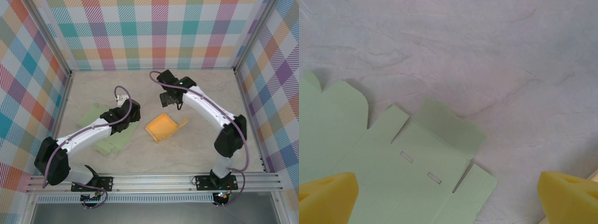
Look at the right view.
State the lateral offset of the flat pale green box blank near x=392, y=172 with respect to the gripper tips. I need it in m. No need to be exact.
Should be 0.07 metres to the left.

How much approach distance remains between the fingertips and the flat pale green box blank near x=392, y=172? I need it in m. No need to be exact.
Estimated 0.11 metres.

